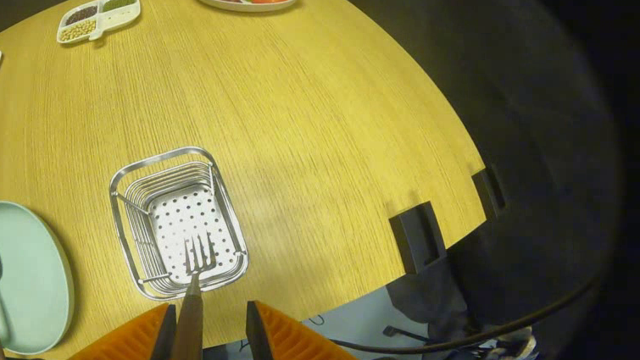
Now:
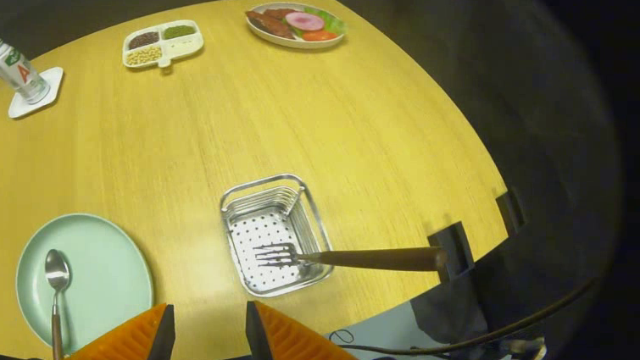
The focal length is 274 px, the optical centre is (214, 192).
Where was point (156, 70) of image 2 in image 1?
[88, 44]
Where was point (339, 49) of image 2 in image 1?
[291, 12]
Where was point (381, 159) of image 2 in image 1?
[333, 128]
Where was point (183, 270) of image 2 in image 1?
[103, 256]
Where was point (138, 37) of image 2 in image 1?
[77, 13]
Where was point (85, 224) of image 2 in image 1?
[6, 211]
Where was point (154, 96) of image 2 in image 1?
[84, 70]
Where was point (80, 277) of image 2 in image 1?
[8, 267]
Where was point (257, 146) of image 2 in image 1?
[184, 117]
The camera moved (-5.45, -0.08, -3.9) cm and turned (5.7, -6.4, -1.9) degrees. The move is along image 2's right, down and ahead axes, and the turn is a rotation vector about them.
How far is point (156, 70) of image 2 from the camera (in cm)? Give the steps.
Same point in image 1: (88, 44)
Lens distortion: too large to triangulate
Estimated depth ≈ 45.3 cm
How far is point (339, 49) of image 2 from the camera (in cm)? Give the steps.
Same point in image 1: (291, 12)
Lens distortion: too large to triangulate
Estimated depth ≈ 43.3 cm
